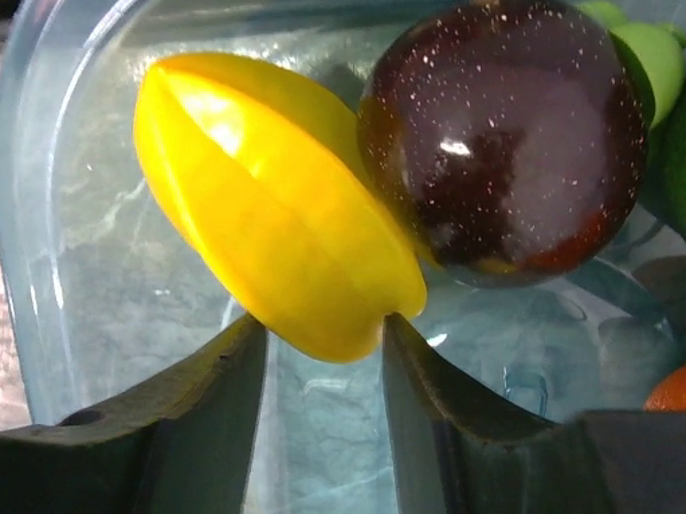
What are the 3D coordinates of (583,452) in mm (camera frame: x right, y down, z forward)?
(15, 12, 33)

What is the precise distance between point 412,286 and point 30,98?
0.10 meters

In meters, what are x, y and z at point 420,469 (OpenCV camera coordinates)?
(0.011, 0.031, 0.075)

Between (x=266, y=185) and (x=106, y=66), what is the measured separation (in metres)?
0.11

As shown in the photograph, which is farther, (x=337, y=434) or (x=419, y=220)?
(x=337, y=434)

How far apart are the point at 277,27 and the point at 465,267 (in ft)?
0.33

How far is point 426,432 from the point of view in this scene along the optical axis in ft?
0.24

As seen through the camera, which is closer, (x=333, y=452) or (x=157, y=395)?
(x=157, y=395)

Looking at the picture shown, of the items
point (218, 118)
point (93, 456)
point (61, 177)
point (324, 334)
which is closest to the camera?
point (93, 456)

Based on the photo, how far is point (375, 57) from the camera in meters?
0.16

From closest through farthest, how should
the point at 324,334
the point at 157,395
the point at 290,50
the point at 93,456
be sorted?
the point at 93,456 < the point at 157,395 < the point at 324,334 < the point at 290,50

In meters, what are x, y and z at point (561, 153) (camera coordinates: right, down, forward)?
(0.039, -0.019, 0.095)

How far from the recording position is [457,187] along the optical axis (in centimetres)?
10.1

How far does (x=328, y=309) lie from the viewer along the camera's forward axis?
5.09 inches

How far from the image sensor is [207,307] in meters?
0.21

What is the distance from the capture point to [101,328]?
225 mm

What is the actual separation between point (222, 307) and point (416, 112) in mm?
129

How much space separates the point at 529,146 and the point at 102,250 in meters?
0.17

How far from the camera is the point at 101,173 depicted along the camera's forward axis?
199mm

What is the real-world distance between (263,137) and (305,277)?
0.111 ft

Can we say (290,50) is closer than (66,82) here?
No

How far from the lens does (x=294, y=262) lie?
4.81 inches

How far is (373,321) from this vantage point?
137mm
